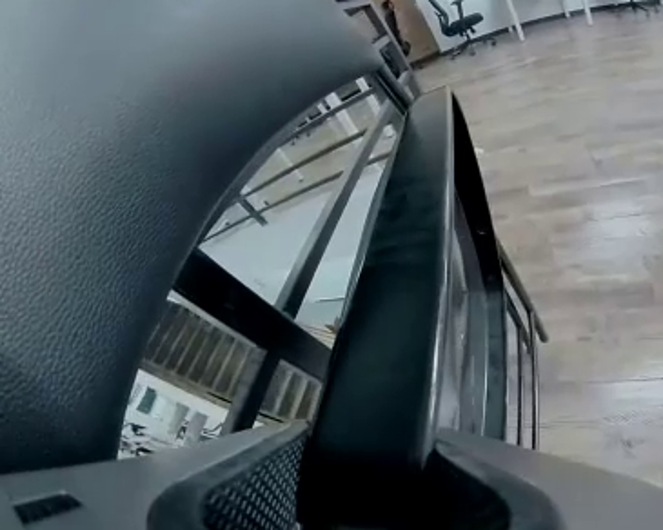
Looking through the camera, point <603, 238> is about 71.6 cm away.
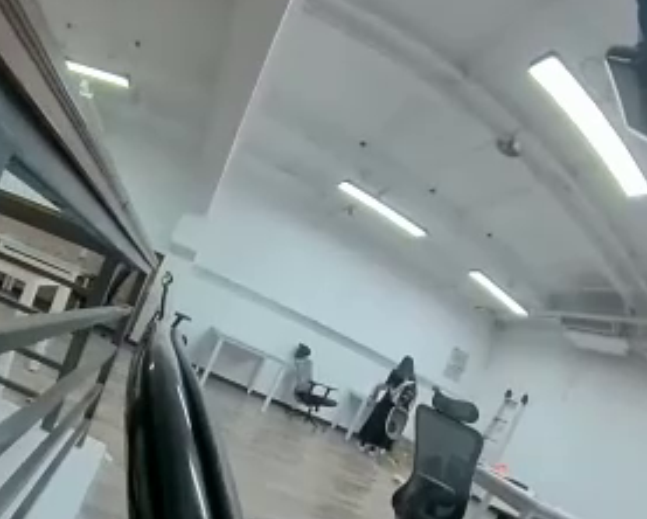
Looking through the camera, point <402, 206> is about 528.2 cm away.
